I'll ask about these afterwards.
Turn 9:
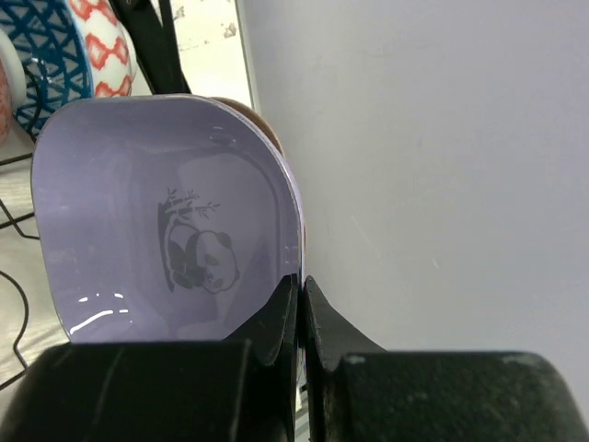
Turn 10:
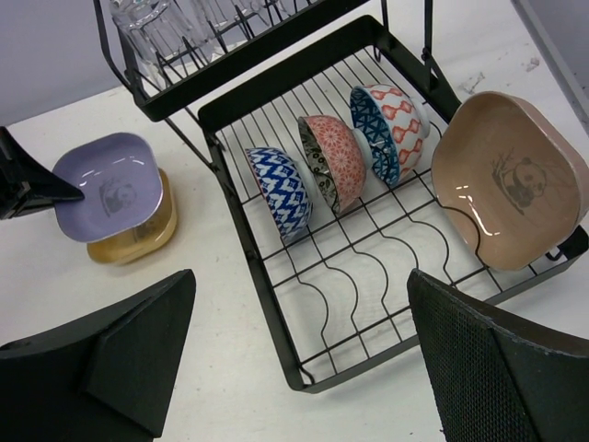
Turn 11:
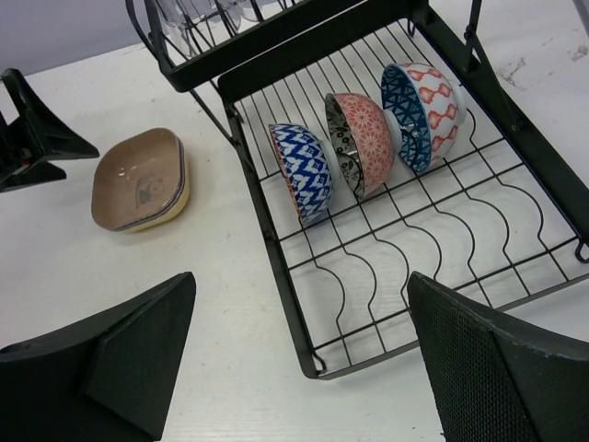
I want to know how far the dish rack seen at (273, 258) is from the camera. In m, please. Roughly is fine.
Roughly 0.38m.
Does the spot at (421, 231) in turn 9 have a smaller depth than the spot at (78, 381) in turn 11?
No.
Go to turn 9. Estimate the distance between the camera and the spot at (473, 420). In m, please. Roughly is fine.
Roughly 0.03m.
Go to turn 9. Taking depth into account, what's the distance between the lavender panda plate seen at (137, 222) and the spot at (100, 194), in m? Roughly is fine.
Roughly 0.02m.
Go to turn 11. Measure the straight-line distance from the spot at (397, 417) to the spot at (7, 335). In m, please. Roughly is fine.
Roughly 0.54m.
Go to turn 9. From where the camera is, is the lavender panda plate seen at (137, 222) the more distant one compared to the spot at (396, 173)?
No.
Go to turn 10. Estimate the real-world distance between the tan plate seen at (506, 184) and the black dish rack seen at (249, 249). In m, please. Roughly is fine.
Roughly 0.27m.
